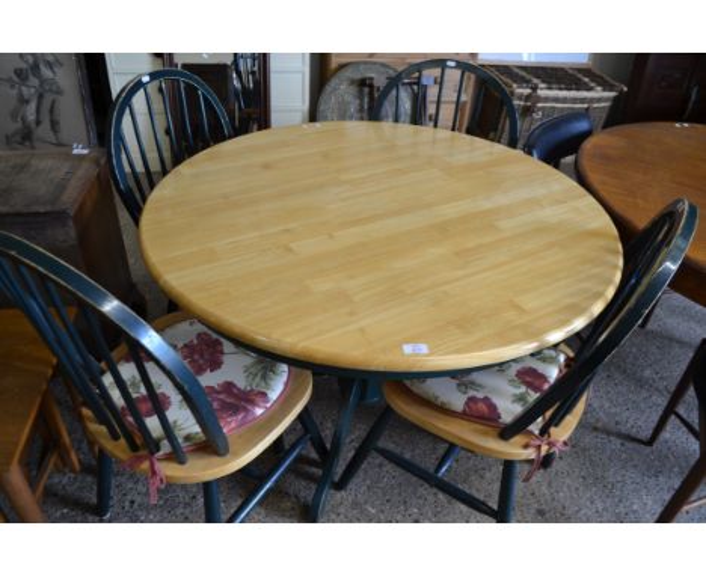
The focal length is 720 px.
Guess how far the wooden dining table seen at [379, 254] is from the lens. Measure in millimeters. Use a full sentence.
The distance between the lens and the wooden dining table seen at [379, 254] is 1461 millimeters.
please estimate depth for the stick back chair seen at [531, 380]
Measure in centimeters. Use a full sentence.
The stick back chair seen at [531, 380] has a depth from the camera of 153.4 centimeters.
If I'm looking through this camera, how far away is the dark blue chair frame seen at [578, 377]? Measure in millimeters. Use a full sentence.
The dark blue chair frame seen at [578, 377] has a depth from the camera of 1269 millimeters.
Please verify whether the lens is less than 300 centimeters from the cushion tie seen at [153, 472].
Yep.
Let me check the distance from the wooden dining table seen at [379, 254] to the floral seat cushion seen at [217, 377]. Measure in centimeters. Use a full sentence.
The 3D distance between the wooden dining table seen at [379, 254] and the floral seat cushion seen at [217, 377] comes to 42.3 centimeters.
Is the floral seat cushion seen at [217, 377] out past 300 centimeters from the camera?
Nope.
